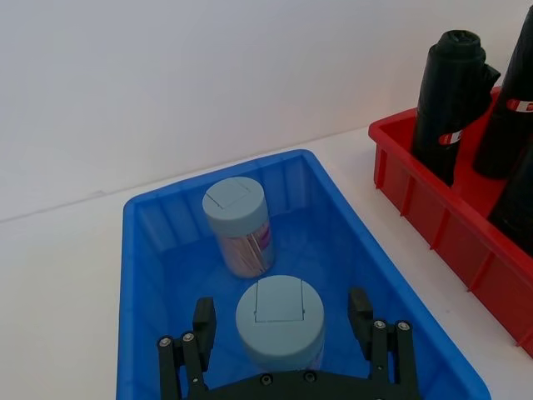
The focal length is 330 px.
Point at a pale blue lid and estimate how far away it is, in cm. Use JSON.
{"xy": [234, 203], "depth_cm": 24.3}
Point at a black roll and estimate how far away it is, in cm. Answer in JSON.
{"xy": [458, 82], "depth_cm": 23.1}
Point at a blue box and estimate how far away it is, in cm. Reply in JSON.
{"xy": [172, 264], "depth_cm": 30.6}
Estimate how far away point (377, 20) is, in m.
0.366
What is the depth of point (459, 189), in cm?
34.5
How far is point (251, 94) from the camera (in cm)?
37.7
